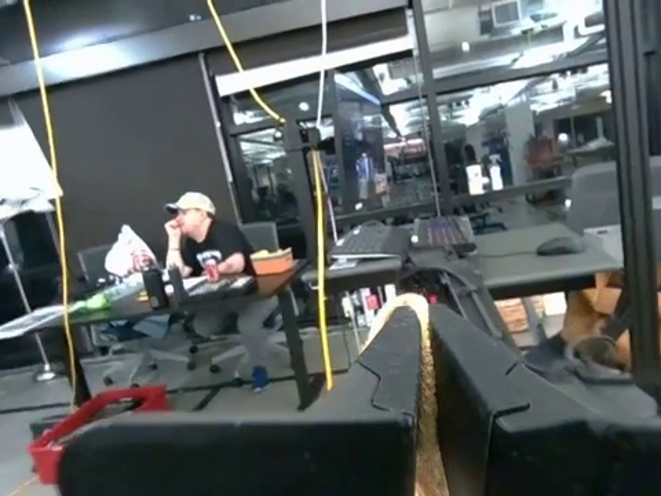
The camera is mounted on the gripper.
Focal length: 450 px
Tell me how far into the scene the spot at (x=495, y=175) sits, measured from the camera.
Estimated at 340.5 centimetres.
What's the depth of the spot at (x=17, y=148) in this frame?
The spot at (x=17, y=148) sits about 370.1 centimetres away.
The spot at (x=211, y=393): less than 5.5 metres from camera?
Yes
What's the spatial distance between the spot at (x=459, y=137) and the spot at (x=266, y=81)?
Roughly 153.7 centimetres.
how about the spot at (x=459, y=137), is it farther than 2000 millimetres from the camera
Yes
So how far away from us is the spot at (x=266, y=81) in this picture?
Depth: 344.7 centimetres.
